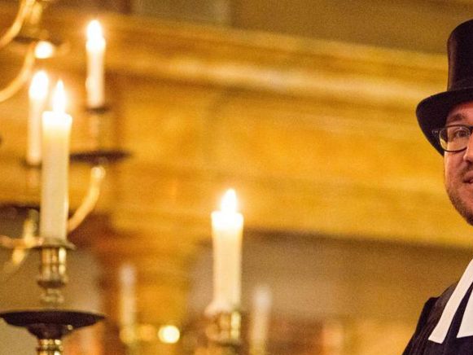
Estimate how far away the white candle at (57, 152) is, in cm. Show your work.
Endpoints: (57, 81), (53, 242)
True span ≈ 36.8 cm
Apparent span = √((57 - 53)² + (242 - 81)²) = 161 px
Focal length ≈ 2890 px
Distance = focal length · true span / apparent span = 2890 · 36.8 / 161 = 660.6 cm
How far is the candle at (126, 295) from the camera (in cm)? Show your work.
Endpoints: (126, 263), (128, 328)
True span ≈ 32.5 cm
Apparent span = √((128 - 126)² + (328 - 263)²) = 65 px
Distance = focal length · true span / apparent span = 2890 · 32.5 / 65 = 1445.0 cm
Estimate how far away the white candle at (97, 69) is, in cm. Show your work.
Endpoints: (96, 18), (95, 108)
True span ≈ 25.4 cm
Apparent span = √((96 - 95)² + (108 - 18)²) = 90 px
Distance = focal length · true span / apparent span = 2890 · 25.4 / 90 = 815.6 cm
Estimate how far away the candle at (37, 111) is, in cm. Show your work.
Endpoints: (40, 69), (31, 166)
True span ≈ 29.7 cm
Apparent span = √((40 - 31)² + (166 - 69)²) = 97 px
Distance = focal length · true span / apparent span = 2890 · 29.7 / 97 = 884.9 cm
